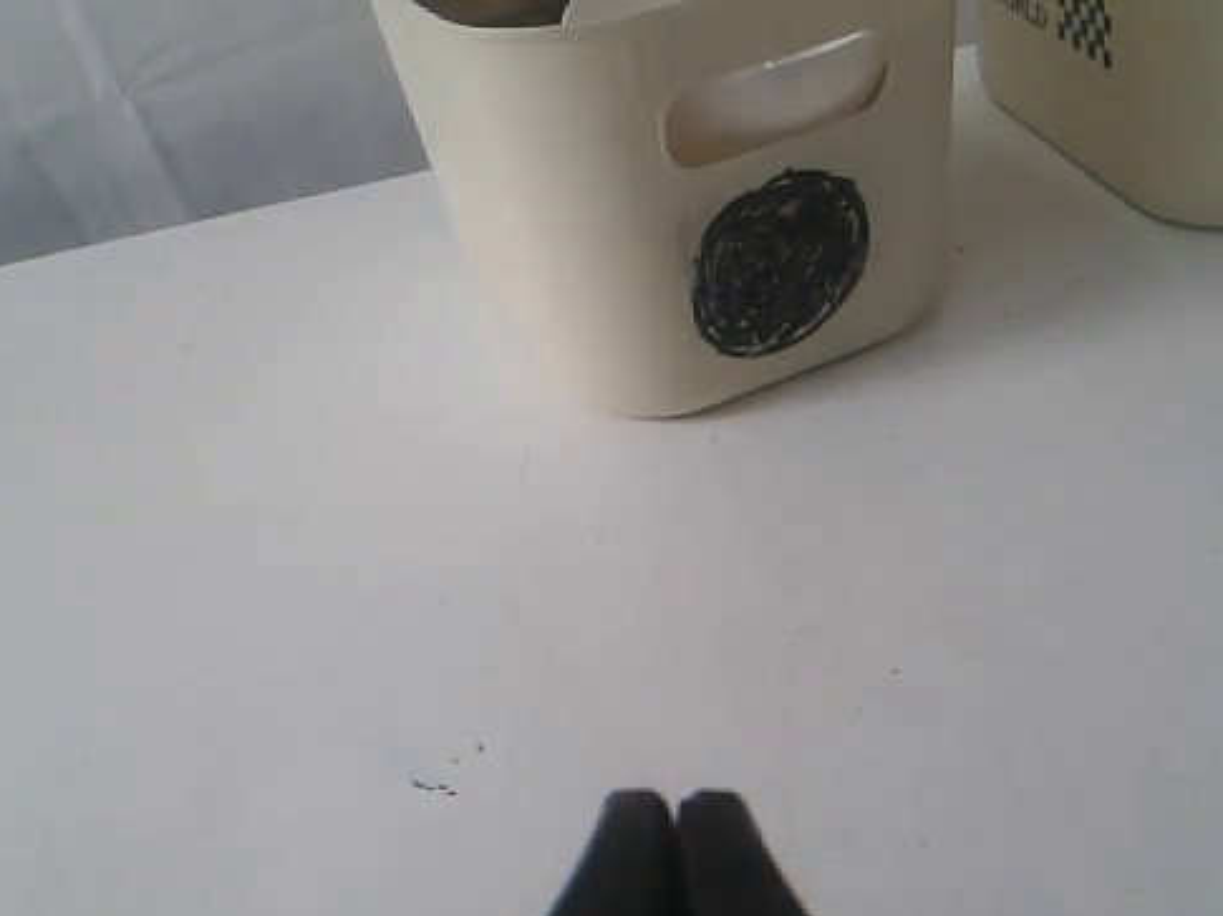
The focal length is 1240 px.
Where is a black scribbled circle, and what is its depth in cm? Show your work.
Location: (780, 258)
Edges: (693, 309), (865, 218)
Size in pixels = sqrt((865 - 693)^2 + (309 - 218)^2) = 195 px
Physical size: about 6.8 cm
Depth = focal length * physical size / size in pixels = 1240 * 6.8 / 195 = 43.2 cm
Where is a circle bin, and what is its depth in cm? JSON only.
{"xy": [679, 271], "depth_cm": 41.8}
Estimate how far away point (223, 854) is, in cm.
33.7
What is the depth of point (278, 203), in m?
0.761
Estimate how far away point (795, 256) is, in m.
0.432
